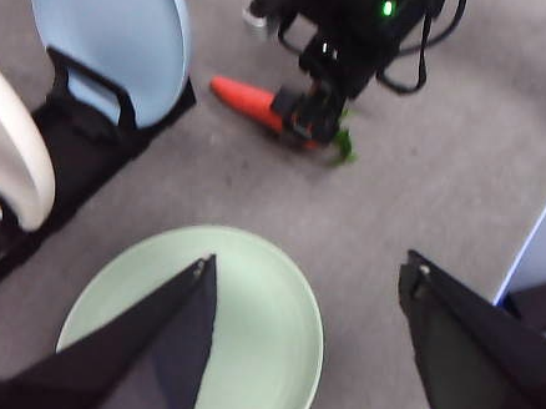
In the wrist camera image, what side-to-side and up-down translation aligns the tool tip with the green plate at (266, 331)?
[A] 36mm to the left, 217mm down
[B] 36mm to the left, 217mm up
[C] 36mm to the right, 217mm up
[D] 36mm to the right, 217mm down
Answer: A
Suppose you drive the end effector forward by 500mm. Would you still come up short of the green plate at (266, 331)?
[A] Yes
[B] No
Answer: B
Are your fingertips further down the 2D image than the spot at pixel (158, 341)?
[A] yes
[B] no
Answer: B
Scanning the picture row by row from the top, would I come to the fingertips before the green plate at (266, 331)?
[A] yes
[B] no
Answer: A
